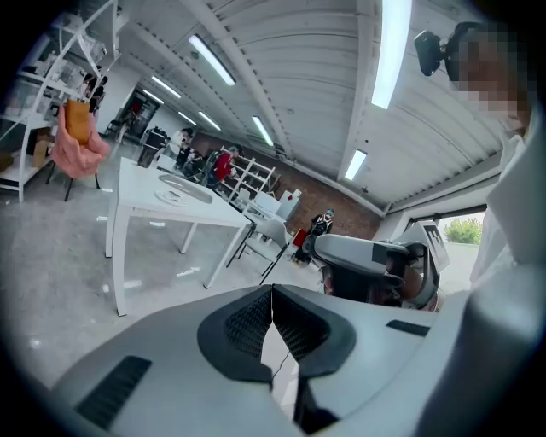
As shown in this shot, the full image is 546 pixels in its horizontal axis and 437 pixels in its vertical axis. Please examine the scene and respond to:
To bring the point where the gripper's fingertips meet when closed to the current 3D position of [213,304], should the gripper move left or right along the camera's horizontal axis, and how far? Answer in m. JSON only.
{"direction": "left", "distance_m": 0.044}

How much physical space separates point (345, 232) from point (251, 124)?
16.093 feet

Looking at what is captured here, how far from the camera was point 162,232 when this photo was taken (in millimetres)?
1287

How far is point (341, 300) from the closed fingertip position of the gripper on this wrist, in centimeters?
5.5

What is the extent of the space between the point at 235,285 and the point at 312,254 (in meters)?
1.46

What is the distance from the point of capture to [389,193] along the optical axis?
8.967ft

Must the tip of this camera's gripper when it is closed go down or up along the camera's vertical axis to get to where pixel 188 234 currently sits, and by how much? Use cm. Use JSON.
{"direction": "down", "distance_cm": 10.1}

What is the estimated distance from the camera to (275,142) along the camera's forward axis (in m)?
4.05

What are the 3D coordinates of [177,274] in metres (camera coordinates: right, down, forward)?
(-0.867, 0.506, 0.975)

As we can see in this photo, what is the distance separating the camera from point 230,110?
139.72 inches

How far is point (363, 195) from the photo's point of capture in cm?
365.1

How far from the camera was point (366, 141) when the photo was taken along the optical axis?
1886 millimetres

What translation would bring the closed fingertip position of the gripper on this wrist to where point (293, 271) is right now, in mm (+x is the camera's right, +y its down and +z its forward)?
(449, 1075, 2522)

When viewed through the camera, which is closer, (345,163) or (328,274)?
(328,274)

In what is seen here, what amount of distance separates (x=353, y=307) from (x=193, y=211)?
25.51 inches

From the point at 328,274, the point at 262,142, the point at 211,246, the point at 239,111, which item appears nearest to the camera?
the point at 328,274

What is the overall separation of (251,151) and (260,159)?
0.67 meters

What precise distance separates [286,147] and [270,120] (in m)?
1.26

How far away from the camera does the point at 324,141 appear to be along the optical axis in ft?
9.03

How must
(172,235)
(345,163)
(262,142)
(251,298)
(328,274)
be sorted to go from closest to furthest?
(251,298)
(328,274)
(172,235)
(345,163)
(262,142)

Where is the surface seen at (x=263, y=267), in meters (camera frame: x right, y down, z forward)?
(-0.140, 0.796, 2.045)

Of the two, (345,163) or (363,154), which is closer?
(363,154)

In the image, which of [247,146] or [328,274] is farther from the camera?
[247,146]

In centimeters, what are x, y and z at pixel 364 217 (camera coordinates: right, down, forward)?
(304.9, -6.9, 370.0)

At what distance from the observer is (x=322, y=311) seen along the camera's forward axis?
0.06 metres

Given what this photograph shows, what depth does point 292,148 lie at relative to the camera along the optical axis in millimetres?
4072

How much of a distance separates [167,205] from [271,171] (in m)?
4.17
